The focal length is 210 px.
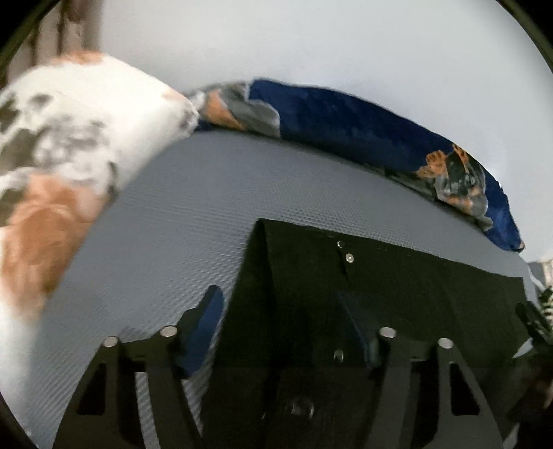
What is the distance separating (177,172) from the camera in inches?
9.66

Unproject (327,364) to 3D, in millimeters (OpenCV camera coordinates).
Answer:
(36, 94, 129)

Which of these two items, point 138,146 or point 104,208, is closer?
point 104,208

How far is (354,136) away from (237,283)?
0.900ft

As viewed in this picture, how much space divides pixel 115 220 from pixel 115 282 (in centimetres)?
7.6

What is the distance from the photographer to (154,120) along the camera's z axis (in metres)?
0.232

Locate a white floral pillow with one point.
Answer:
(59, 166)

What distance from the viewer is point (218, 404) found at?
105 millimetres

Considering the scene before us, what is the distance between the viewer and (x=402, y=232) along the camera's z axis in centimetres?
26.0

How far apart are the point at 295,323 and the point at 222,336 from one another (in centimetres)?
5.5

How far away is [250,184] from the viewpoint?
10.02 inches

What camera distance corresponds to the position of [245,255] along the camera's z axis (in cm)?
19.2

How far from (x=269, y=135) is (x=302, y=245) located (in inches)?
8.74

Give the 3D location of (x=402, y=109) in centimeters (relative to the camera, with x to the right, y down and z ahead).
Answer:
(24.8, -24.5, 31.2)

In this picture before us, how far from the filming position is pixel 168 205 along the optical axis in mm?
211

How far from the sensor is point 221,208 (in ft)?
0.730

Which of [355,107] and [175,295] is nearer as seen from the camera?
[175,295]
